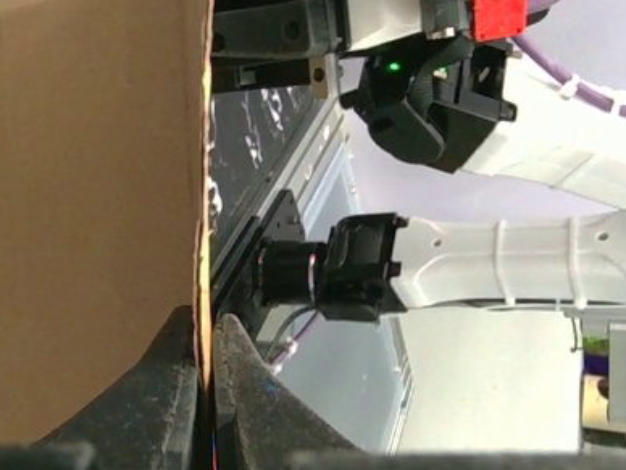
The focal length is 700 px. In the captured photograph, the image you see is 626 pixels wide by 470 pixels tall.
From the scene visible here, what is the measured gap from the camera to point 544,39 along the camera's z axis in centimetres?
75.6

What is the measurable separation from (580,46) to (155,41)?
68.6 centimetres

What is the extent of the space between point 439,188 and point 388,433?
16.17 inches

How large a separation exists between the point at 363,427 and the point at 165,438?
94.8cm

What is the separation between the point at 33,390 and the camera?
0.563 ft

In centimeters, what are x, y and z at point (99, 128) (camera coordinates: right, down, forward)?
(-5.2, -2.6, 16.4)

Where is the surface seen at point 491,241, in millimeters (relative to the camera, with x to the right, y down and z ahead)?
(137, 5, 569)

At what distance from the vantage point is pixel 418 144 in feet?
1.32

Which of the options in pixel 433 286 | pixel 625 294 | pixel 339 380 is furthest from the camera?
pixel 339 380

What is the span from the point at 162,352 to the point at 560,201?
0.83 meters

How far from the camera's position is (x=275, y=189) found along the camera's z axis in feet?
2.38

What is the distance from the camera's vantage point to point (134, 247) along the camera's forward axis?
162 mm

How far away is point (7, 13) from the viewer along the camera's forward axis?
0.553 feet

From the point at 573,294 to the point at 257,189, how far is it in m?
0.30

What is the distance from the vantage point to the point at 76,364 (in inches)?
6.57

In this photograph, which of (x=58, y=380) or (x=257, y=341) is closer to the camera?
(x=58, y=380)

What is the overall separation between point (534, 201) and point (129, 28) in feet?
2.61

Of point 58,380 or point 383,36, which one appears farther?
point 383,36

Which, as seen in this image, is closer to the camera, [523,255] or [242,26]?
[242,26]

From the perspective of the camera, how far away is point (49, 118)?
167 millimetres

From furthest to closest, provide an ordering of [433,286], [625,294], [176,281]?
[433,286]
[625,294]
[176,281]

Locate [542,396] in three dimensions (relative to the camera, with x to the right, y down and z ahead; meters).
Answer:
(0.894, 0.638, 2.893)

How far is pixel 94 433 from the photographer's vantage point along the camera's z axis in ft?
0.26
